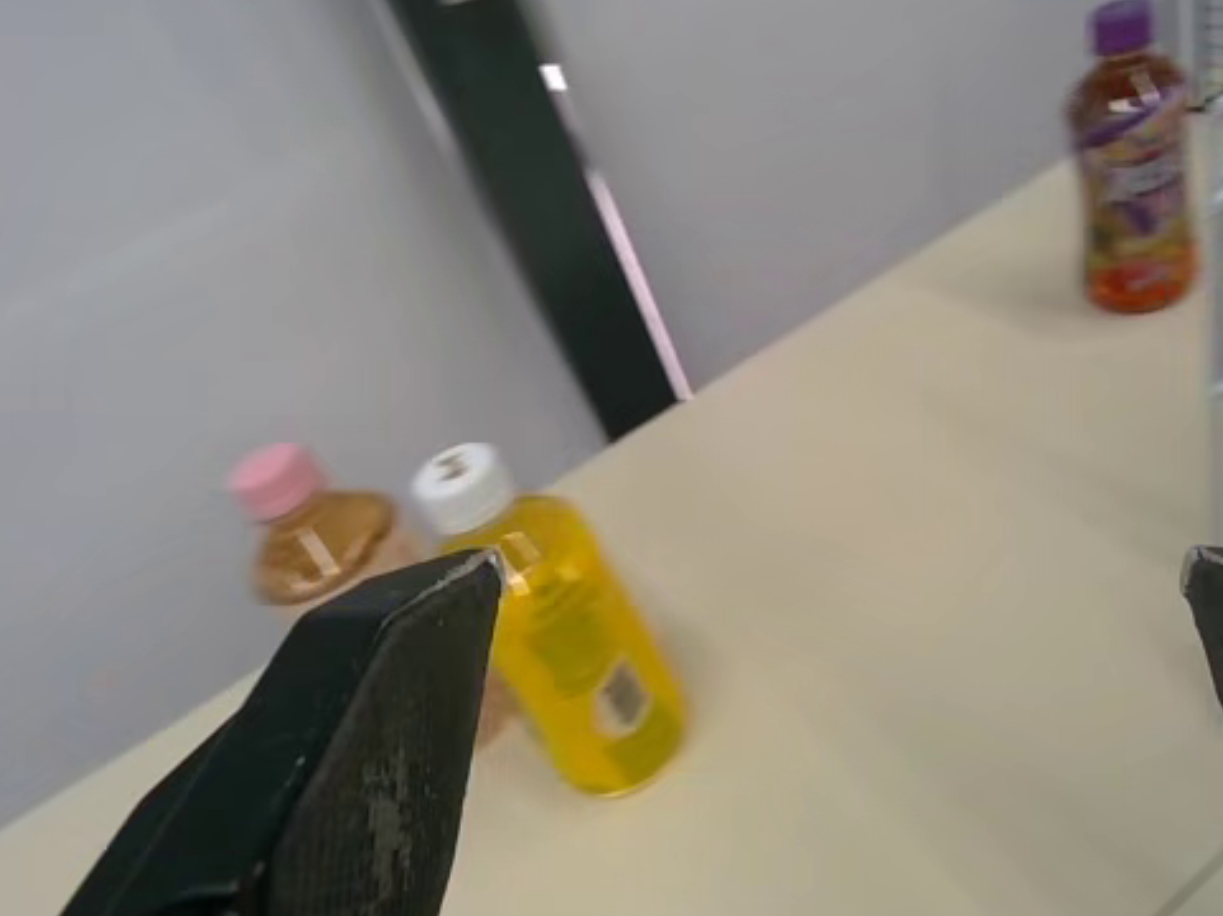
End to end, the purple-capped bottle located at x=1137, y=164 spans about 15.8cm.
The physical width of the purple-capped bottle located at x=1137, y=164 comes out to 5.8cm.
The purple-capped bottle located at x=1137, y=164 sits 49.3cm from the camera.
